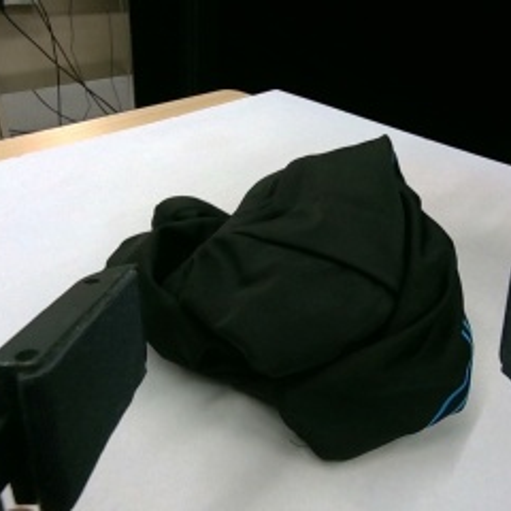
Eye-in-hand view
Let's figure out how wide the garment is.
148 mm.
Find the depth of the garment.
206 mm.
